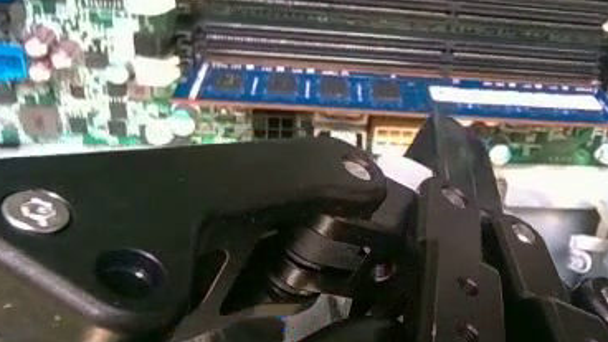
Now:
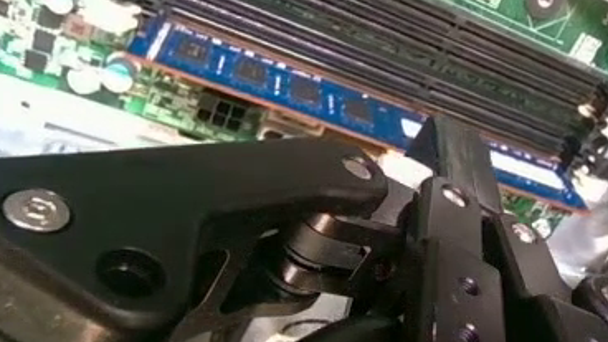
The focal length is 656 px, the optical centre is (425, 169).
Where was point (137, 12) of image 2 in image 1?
[177, 62]
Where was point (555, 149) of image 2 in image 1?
[593, 73]
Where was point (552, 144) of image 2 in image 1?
[588, 69]
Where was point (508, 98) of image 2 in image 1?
[531, 38]
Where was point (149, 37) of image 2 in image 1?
[191, 80]
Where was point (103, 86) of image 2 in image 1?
[174, 133]
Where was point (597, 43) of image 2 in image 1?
out of view
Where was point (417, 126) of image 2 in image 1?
[446, 89]
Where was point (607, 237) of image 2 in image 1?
out of view
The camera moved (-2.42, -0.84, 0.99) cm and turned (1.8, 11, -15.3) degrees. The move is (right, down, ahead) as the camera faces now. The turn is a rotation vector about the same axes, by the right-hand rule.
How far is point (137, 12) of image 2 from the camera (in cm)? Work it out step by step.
Same point in image 1: (177, 62)
Lens distortion: small
With the camera's turn undone = (177, 62) rotated by (-1.8, -11, 15.3) degrees = (63, -11)
Shift in x = 63 − 137 = -74 px
Pixels from centre = 63 − 425 = -362 px
Depth = (focal length × move right − pixels from centre × move ahead) / shift = (656 × (-2.42) − (-362) × 0.99) / (-74) = (-1587.52 − (-358.38)) / (-74) = -1229.14 / (-74) = 16.6 cm
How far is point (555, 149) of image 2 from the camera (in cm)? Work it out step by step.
Same point in image 1: (593, 73)
Lens distortion: small
With the camera's turn undone = (593, 73) rotated by (-1.8, -11, 15.3) degrees = (480, 126)
Shift in x = 480 − 555 = -75 px
Pixels from centre = 480 − 425 = 55 px
Depth = (focal length × move right − pixels from centre × move ahead) / shift = (656 × (-2.42) − 55 × 0.99) / (-75) = (-1587.52 − 54.45) / (-75) = -1641.97 / (-75) = 21.9 cm
